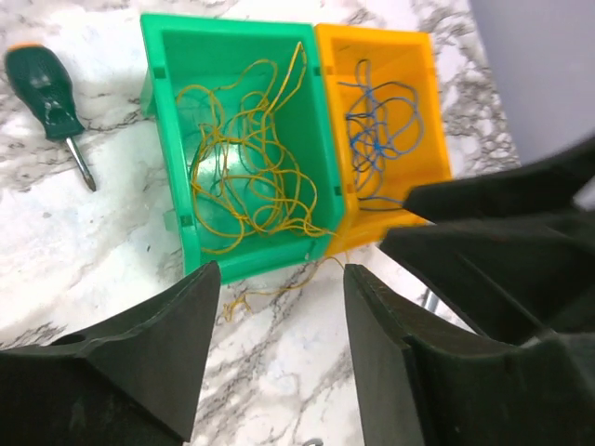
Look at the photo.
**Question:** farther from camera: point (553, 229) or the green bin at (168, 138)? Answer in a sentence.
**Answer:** Between point (553, 229) and the green bin at (168, 138), the one lying at greater depth is the green bin at (168, 138).

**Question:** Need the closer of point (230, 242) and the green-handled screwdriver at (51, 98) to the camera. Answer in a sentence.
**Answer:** Between the green-handled screwdriver at (51, 98) and point (230, 242), the nearer to the camera turns out to be the green-handled screwdriver at (51, 98).

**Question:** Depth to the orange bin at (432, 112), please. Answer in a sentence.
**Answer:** From the viewpoint of this photo, the orange bin at (432, 112) is 32.3 cm away.

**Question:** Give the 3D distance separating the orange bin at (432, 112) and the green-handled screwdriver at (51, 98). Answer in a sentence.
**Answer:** The distance of the orange bin at (432, 112) from the green-handled screwdriver at (51, 98) is about 29.4 cm.

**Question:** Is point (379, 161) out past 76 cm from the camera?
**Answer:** No.

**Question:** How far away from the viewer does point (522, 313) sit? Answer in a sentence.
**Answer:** The camera sees point (522, 313) at a depth of 16.3 cm.

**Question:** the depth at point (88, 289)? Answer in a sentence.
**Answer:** Point (88, 289) lies at roughly 26.6 cm from the camera.

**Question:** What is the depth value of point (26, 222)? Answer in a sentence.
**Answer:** In this image, the depth of point (26, 222) is roughly 24.9 cm.

